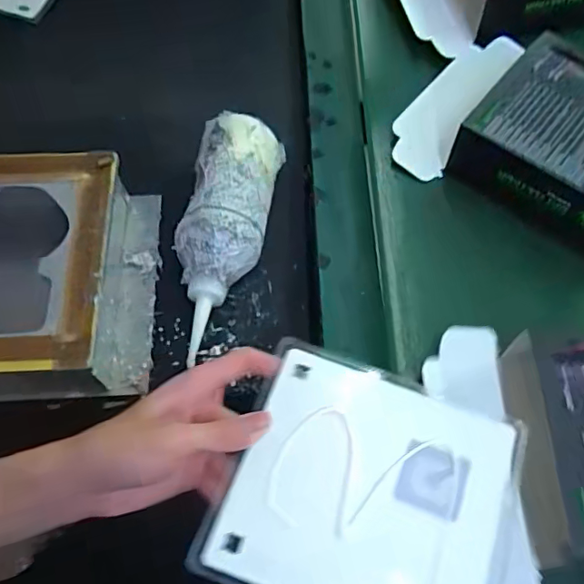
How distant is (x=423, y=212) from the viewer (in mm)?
485

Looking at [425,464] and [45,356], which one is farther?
[45,356]

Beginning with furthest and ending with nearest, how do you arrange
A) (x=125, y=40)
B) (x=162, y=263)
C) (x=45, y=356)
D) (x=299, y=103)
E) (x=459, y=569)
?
(x=125, y=40)
(x=299, y=103)
(x=162, y=263)
(x=45, y=356)
(x=459, y=569)

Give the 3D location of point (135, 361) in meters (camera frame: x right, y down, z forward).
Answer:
(-0.131, 0.060, 0.439)

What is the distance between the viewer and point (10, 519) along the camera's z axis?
0.299 m

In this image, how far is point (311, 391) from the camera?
33.0 cm

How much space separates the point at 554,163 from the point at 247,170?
255mm

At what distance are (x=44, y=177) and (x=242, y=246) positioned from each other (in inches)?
7.03

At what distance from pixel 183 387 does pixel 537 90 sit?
40.1cm

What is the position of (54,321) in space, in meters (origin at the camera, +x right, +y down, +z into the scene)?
(-0.175, 0.024, 0.391)

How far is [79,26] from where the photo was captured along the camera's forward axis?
24.75 inches

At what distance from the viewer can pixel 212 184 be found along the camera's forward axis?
439 millimetres

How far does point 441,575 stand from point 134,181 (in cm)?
48.3

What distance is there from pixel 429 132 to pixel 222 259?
24.8cm

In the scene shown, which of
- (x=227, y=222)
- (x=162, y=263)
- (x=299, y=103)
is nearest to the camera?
(x=227, y=222)

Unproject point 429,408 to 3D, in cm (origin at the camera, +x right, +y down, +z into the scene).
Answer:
(9.0, 7.7, 32.7)

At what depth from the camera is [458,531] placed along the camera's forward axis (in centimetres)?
28.5

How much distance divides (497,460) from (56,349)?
1.034ft

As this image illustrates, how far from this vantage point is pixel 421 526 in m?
0.285

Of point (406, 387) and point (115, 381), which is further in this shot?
point (115, 381)

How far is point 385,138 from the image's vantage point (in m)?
0.522

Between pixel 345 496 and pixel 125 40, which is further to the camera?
pixel 125 40

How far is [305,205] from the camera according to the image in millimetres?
535
